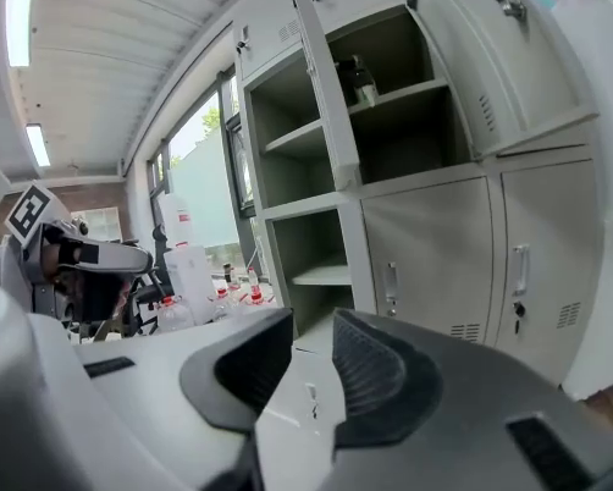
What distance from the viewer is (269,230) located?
1.803 ft

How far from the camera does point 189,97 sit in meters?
1.56

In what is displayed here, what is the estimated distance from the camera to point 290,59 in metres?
0.37

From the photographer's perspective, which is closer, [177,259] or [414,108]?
[414,108]

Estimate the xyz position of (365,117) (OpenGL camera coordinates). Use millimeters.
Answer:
(162, 343, -414)

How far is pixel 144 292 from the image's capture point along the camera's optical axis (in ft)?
5.13

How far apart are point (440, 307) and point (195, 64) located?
8.168 feet

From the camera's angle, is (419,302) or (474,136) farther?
(419,302)

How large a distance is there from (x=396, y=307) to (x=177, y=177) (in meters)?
3.01

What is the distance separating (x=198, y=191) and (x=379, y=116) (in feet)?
7.37

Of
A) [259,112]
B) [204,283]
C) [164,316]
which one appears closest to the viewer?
[259,112]

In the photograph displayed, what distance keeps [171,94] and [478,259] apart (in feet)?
9.37

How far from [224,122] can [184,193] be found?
128.3 centimetres

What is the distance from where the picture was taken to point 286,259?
2.008 ft

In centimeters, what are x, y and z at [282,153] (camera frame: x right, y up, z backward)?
(-8.6, 32.4, -59.7)

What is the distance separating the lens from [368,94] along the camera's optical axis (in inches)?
14.09

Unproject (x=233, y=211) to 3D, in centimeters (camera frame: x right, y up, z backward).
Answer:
(-65.5, 29.1, -157.6)

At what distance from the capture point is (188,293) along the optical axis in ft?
4.52

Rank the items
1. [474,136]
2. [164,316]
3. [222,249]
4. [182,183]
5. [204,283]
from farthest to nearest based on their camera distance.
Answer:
[182,183] > [222,249] > [204,283] > [164,316] > [474,136]

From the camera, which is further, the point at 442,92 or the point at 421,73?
the point at 421,73

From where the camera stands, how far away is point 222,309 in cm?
131.1

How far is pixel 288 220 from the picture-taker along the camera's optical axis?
64.0cm

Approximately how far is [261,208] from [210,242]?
1885 millimetres
